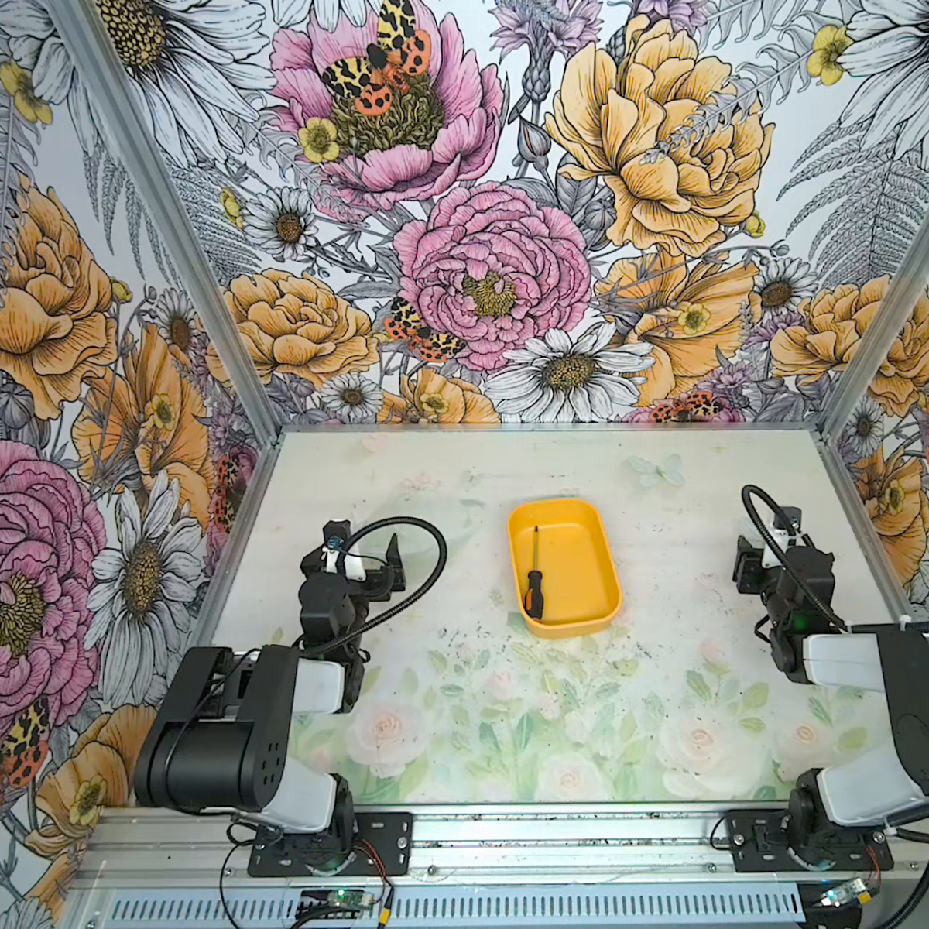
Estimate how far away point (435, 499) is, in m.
1.124
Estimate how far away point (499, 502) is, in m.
1.120
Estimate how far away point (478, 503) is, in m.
1.116
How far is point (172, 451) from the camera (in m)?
0.942
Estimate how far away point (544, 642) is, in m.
0.938
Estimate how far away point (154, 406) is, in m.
0.892
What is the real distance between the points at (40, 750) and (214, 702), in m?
0.359
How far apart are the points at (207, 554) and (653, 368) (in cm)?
90.2
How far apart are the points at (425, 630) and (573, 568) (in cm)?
26.8
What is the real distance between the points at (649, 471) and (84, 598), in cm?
92.8
